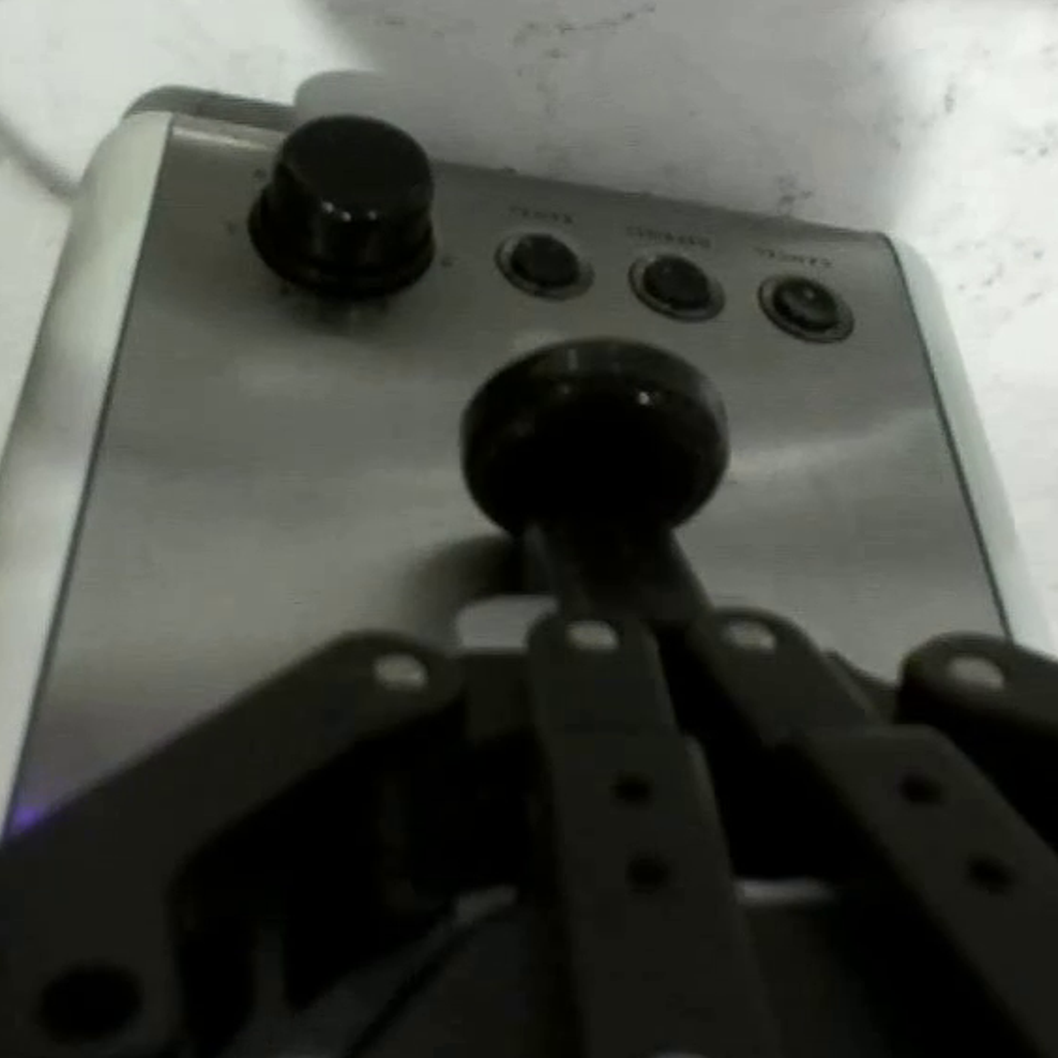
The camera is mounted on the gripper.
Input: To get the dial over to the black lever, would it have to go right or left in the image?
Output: Right.
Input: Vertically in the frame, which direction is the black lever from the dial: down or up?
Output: Down.
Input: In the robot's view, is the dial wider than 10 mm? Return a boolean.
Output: True
